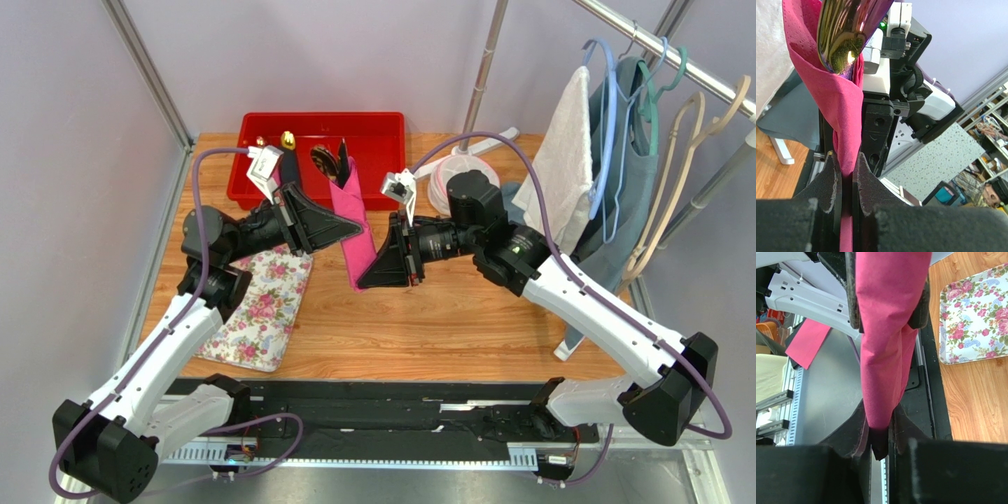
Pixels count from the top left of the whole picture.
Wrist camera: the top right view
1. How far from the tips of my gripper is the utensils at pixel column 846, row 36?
7.6cm
